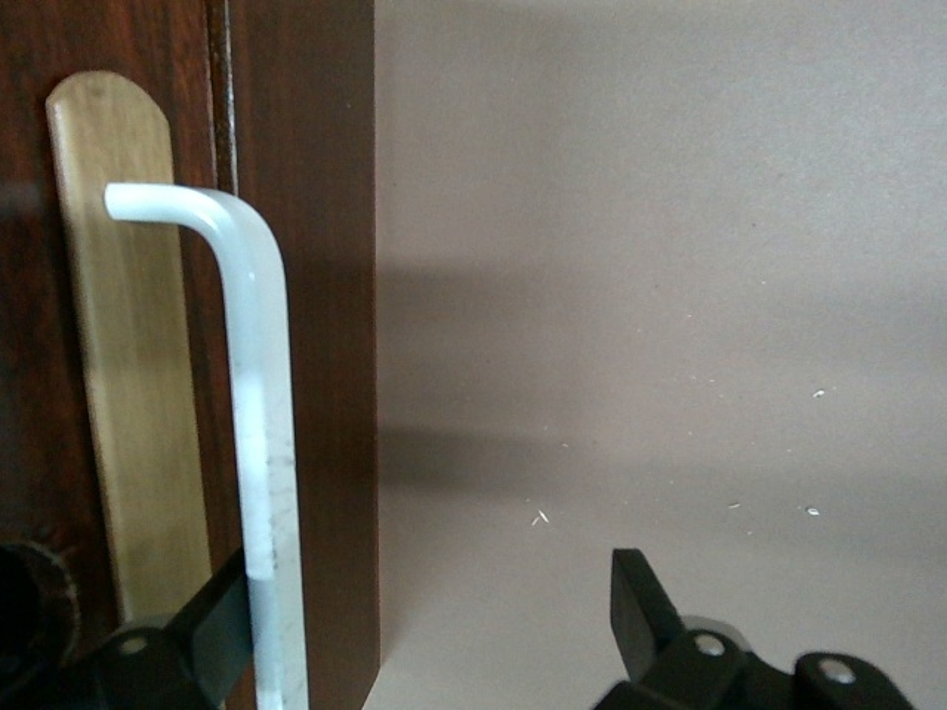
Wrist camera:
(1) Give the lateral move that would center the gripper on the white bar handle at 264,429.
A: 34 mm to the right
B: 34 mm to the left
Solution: B: 34 mm to the left
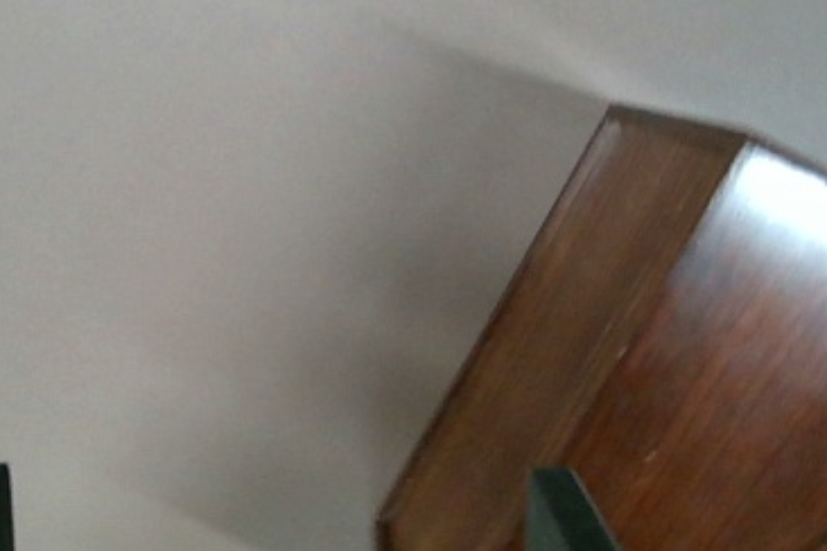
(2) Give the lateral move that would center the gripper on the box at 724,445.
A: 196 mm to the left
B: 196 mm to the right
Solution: B: 196 mm to the right
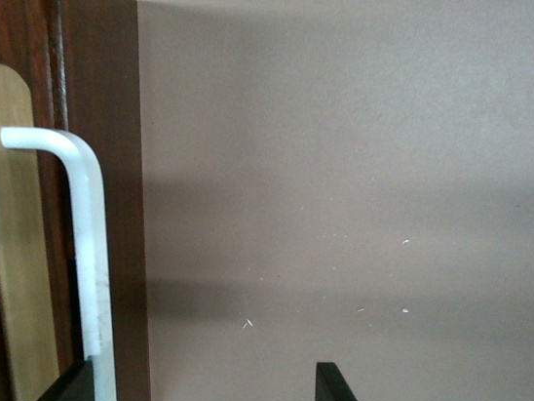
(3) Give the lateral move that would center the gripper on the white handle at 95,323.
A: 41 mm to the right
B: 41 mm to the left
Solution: B: 41 mm to the left
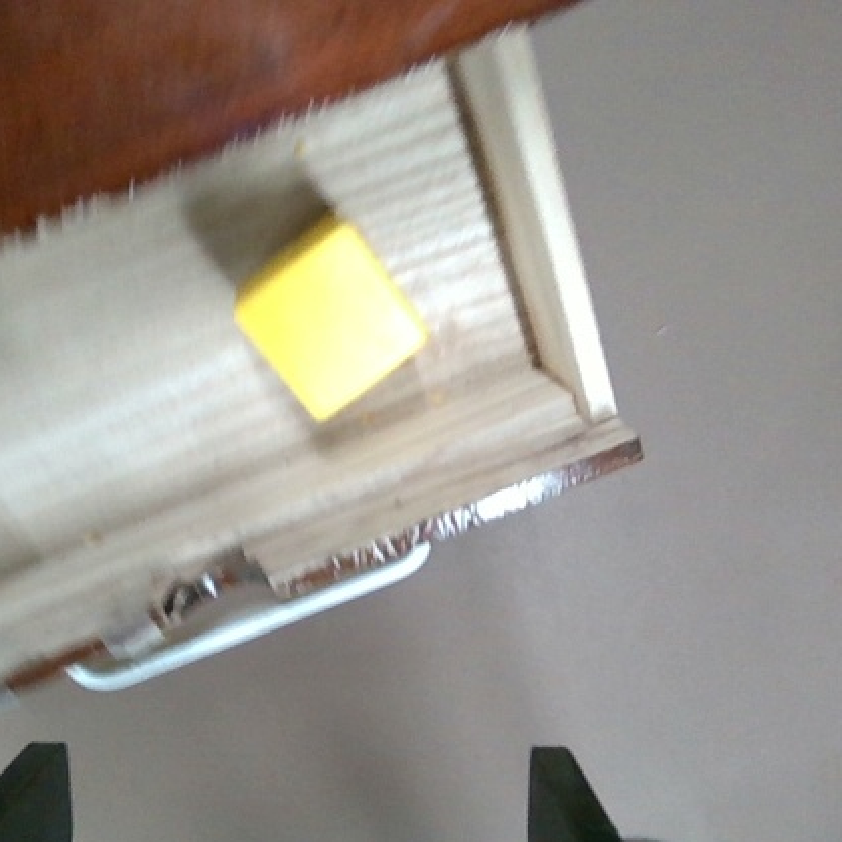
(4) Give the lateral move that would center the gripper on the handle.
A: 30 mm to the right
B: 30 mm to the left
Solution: B: 30 mm to the left
